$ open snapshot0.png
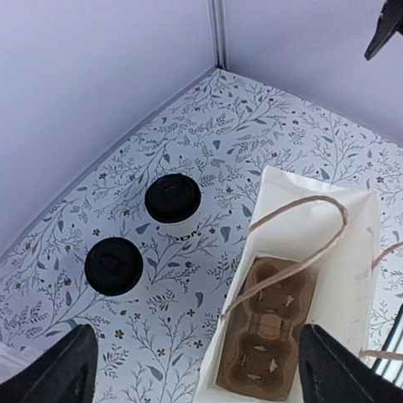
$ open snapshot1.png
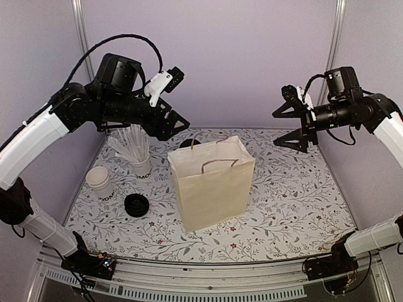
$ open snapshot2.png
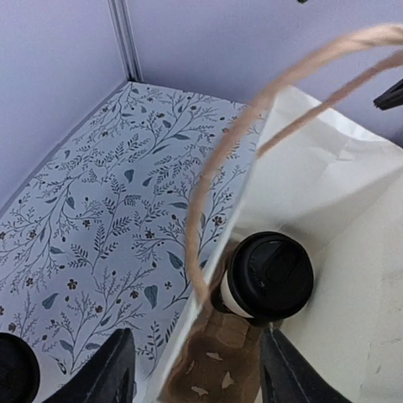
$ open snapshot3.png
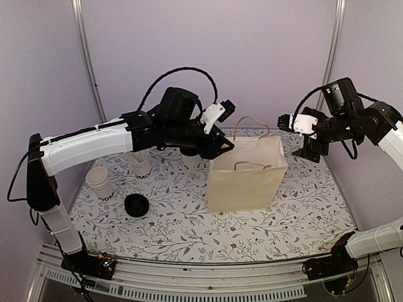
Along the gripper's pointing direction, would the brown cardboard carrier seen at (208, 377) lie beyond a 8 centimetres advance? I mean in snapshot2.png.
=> Yes
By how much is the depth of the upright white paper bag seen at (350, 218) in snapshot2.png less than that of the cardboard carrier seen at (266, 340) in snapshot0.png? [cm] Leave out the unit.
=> 14.6
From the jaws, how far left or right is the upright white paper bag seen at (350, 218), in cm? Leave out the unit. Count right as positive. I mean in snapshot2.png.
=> +13.6
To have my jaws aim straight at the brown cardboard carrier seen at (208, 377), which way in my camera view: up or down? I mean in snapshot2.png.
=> down
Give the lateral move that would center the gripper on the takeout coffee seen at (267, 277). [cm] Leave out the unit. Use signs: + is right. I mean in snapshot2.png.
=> +6.3
